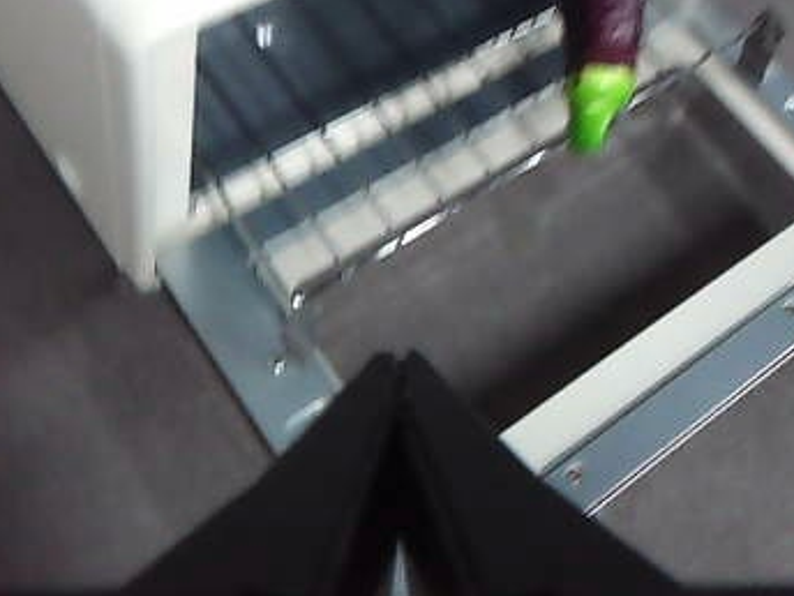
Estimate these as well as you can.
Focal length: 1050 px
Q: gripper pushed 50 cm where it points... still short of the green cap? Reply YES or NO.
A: NO
